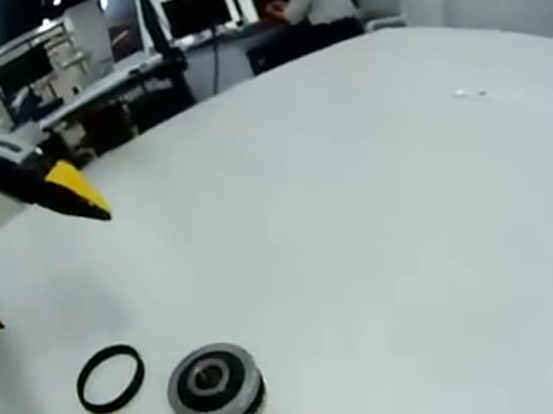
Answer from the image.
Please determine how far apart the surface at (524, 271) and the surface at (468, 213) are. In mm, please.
61 mm

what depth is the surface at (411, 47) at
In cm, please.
68.8 cm

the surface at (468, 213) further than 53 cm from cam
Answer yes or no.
no

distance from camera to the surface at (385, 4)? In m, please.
1.941 m

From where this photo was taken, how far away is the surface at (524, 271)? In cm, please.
17.0 cm

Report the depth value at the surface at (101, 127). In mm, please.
3079 mm

